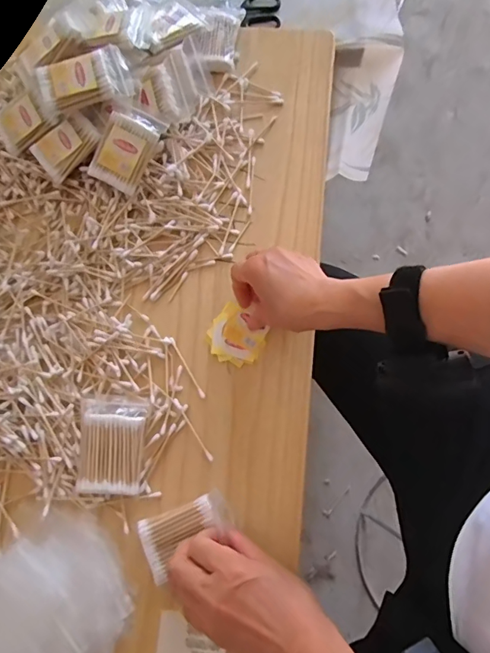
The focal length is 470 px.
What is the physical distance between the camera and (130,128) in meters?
0.489

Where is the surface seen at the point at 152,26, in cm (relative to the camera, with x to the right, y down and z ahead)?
(-10.2, -33.2, 52.1)

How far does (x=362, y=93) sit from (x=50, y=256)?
1.597 feet

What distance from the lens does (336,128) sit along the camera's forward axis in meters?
0.762

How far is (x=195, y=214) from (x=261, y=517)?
0.316 metres

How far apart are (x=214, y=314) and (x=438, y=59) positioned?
100.0 cm

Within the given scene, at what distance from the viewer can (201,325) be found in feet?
1.607

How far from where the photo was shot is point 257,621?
33.6 centimetres

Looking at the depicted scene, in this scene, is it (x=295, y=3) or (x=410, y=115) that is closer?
(x=295, y=3)

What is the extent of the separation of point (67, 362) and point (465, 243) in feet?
2.755

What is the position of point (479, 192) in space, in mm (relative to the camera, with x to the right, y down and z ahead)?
(513, -293, 1029)

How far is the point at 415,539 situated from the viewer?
443mm

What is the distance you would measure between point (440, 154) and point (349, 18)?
0.540 meters

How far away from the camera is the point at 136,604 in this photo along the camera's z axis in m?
0.426

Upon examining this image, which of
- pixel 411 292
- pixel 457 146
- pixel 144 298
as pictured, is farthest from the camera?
pixel 457 146

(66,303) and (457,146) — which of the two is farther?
(457,146)

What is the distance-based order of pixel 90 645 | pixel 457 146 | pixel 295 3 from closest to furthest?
pixel 90 645 < pixel 295 3 < pixel 457 146

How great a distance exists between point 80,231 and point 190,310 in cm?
14.4

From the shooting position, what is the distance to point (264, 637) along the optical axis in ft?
1.098

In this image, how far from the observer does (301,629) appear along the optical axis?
1.087ft

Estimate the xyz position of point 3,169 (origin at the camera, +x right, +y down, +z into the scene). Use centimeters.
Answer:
(-27.1, -17.7, 52.9)

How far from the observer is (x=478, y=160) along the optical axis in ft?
3.449

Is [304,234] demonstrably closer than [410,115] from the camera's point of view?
Yes
